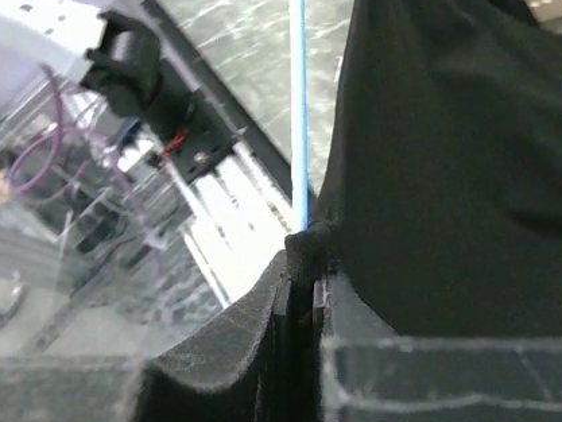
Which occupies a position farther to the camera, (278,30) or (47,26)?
(278,30)

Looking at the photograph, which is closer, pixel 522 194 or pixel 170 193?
pixel 522 194

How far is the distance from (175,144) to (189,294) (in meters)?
0.18

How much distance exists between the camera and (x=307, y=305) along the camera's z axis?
0.10 metres

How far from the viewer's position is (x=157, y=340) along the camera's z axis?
0.58 meters

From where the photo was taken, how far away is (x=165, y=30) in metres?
0.76

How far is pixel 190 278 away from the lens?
0.58 meters

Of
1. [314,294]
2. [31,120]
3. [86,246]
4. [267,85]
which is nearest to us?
[314,294]

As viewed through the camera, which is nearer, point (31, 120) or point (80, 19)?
point (80, 19)

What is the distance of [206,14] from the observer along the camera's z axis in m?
0.73

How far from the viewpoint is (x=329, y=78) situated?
589 mm

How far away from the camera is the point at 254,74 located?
646 millimetres

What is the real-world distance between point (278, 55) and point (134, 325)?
35.2cm

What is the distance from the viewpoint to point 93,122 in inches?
29.65

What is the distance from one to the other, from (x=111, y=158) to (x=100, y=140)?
4.0cm

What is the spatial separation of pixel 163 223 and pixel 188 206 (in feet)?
0.12

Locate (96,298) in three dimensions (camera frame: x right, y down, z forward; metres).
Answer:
(-0.216, 0.103, 0.650)

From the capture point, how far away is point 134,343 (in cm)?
59.3

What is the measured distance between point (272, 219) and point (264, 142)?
0.324 feet

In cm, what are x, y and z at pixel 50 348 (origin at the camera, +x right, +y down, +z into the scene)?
(-27.3, 16.3, 66.1)

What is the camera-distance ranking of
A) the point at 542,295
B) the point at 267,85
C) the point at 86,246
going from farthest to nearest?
the point at 86,246
the point at 267,85
the point at 542,295

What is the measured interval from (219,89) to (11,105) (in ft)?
1.27

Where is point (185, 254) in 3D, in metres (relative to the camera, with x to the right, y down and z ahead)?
(-0.104, 0.047, 0.597)
